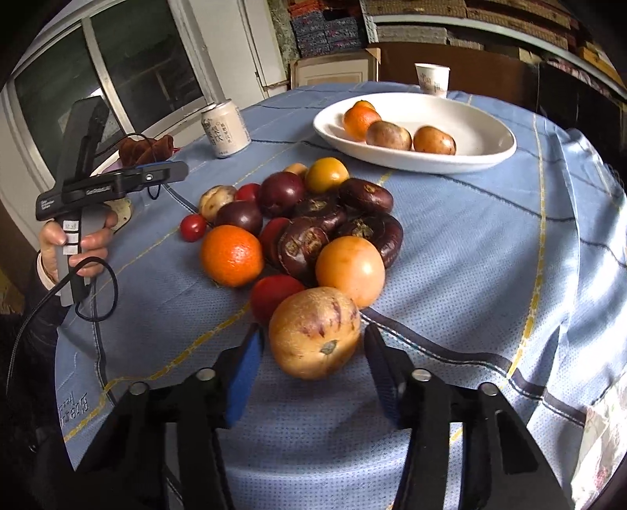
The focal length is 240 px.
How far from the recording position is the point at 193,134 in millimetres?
1105

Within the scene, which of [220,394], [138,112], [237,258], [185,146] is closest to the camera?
[220,394]

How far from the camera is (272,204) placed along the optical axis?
0.613 feet

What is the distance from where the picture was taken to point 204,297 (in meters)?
0.165

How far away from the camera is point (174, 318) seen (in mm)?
155

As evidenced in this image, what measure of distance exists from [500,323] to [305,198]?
0.531 ft

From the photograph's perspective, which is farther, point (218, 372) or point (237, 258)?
point (237, 258)

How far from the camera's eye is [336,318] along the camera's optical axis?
0.316 feet

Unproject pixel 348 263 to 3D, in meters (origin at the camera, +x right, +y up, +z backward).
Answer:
(0.016, 0.002, -0.118)

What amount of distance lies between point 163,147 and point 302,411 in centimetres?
88.4

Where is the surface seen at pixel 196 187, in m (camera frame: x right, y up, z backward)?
(-0.167, 0.113, -0.299)

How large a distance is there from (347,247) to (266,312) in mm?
55

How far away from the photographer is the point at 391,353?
3.49 inches

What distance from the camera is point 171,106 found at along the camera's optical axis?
3.310 ft

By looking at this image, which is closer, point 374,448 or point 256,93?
point 374,448

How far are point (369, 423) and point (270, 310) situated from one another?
7.6cm

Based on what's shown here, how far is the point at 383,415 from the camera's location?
9.3 centimetres

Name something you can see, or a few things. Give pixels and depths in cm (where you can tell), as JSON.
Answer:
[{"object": "speckled yellow fruit", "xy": [314, 332], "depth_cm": 9.4}, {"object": "plate", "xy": [486, 155]}]
